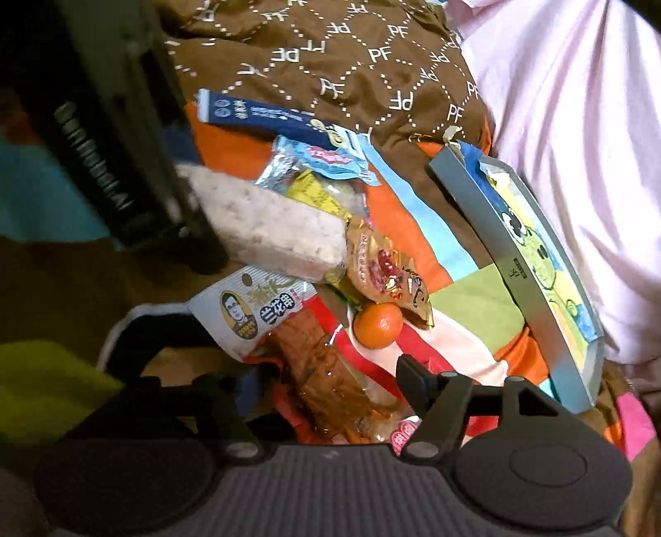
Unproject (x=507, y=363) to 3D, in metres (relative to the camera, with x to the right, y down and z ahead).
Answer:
(0.157, 0.068, 0.239)

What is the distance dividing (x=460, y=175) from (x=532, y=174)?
0.833 feet

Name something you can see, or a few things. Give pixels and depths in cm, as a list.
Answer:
- gold packet (384, 269): 21.2 cm

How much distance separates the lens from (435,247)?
272 mm

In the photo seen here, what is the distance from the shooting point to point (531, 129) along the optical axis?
412 mm

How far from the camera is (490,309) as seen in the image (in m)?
0.26

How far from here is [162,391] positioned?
78 millimetres

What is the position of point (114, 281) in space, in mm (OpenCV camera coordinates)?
(-95, -3, 109)

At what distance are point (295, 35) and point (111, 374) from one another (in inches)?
15.05

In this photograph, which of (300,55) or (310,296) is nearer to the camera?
(310,296)

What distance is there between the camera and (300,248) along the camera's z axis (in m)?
0.15

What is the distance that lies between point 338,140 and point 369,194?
0.06 m

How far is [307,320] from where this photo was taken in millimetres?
164

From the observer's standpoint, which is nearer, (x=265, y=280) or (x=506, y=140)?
(x=265, y=280)

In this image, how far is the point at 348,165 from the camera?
0.24m

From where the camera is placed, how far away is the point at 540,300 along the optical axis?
0.840 feet

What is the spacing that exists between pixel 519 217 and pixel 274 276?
17.23 inches

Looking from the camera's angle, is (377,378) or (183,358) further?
(377,378)
